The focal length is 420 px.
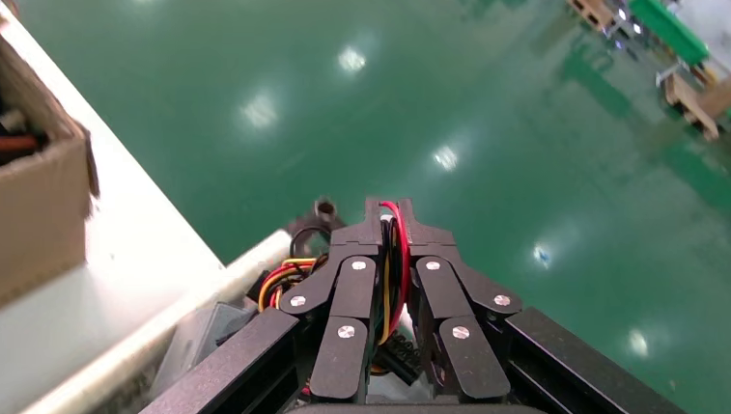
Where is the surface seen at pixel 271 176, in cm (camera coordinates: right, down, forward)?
(-33.3, -11.0, 149.5)

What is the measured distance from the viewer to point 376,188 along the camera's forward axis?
5.628 ft

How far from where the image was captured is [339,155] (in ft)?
5.606

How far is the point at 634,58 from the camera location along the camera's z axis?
15.087 feet

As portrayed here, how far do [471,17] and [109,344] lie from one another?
3.195 metres

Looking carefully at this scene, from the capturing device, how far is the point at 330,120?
1.795 meters

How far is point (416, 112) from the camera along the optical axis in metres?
2.127

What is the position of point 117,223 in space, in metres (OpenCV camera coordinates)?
(-0.371, 0.024, 0.623)

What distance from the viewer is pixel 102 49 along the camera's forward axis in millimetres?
1426

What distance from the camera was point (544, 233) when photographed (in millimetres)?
2127

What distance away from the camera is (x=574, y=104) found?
3.182m

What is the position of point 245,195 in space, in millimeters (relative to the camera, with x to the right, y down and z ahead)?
(-401, -39, 1407)

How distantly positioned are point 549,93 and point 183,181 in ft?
8.844

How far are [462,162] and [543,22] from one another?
8.177 feet

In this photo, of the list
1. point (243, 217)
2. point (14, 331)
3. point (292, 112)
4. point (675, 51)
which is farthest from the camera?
point (675, 51)

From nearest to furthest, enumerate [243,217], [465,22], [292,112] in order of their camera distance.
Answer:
[243,217] → [292,112] → [465,22]

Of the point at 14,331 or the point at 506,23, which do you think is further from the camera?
the point at 506,23

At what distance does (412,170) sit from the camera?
187.7 cm

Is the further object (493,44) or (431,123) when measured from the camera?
(493,44)

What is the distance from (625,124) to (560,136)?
3.719 ft

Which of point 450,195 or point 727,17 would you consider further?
point 727,17

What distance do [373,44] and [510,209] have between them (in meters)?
1.130

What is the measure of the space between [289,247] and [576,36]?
4475mm
